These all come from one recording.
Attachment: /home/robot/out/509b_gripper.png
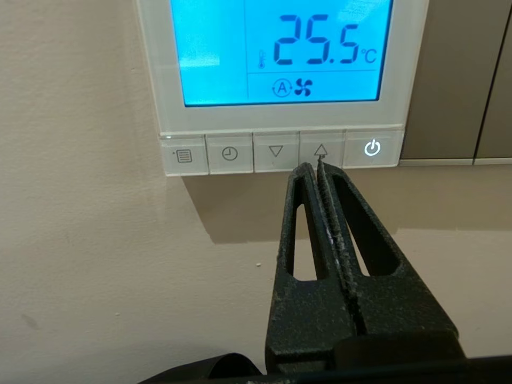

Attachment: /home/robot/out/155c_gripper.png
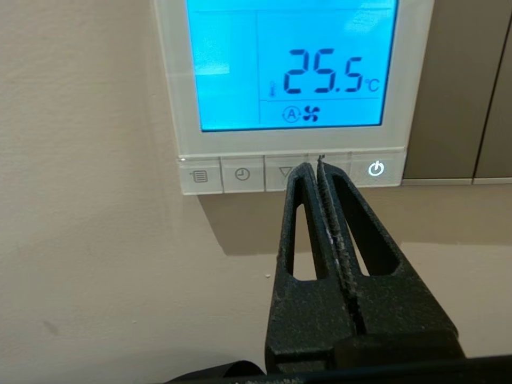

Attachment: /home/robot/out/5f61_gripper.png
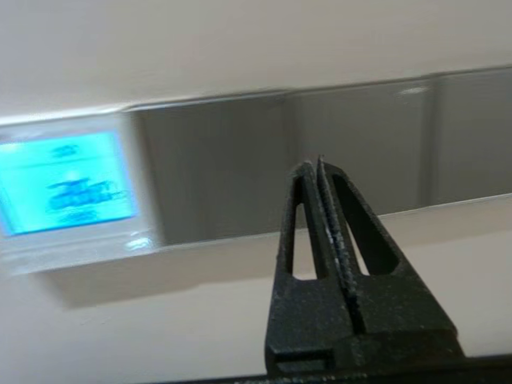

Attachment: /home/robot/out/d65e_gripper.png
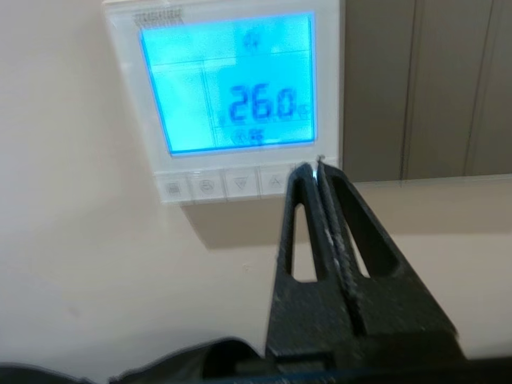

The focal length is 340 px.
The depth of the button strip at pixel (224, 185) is 16.2 centimetres.
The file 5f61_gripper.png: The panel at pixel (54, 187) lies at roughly 19.0 centimetres from the camera.
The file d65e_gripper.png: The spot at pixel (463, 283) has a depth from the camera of 21.3 centimetres.
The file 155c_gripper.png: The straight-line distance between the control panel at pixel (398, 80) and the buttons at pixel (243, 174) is 6.3 centimetres.
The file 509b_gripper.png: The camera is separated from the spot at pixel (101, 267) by 16.5 centimetres.
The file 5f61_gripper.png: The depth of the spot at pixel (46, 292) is 23.2 centimetres.
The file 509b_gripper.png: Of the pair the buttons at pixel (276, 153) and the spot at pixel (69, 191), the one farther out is the spot at pixel (69, 191).
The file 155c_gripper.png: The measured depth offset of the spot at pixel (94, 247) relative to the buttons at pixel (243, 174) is 3.6 centimetres.
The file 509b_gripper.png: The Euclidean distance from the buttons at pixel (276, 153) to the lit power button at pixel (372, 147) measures 3.4 centimetres.
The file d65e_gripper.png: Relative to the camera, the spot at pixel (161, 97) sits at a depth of 14.3 centimetres.
